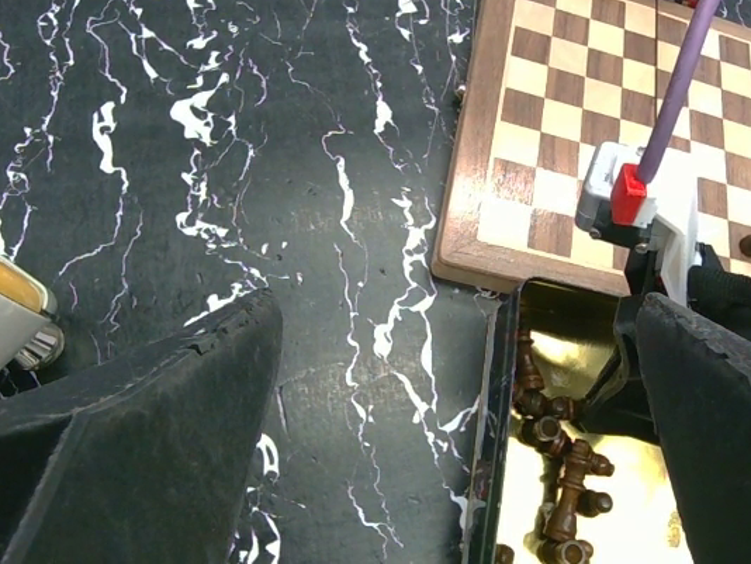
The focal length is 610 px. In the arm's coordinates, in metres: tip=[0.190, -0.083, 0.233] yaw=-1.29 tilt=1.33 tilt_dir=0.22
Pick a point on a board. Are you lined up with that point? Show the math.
Board: at (575, 37)
Where the gripper would land, going straight down: (364, 426)
Gap right in the picture ≈ 0.140 m
Gap up in the picture ≈ 0.294 m
Picture right, in the arm's axes = (cos(yaw), sin(yaw)) = (cos(-1.29), sin(-1.29)) = (0.277, -0.961)
Picture up, in the arm's axes = (-sin(yaw), cos(yaw)) = (0.961, 0.277)
Move = gap right × picture right + gap up × picture up = 0.140 × (0.277, -0.961) + 0.294 × (0.961, 0.277) = (0.321, -0.053) m
Goal = tip + move = (0.190, -0.083) + (0.321, -0.053) = (0.511, -0.136) m
Distance to move = √(0.321² + (-0.053)²) = 0.325 m
Lined up (within 0.02 m)? 0.325 ≥ 0.02, so no
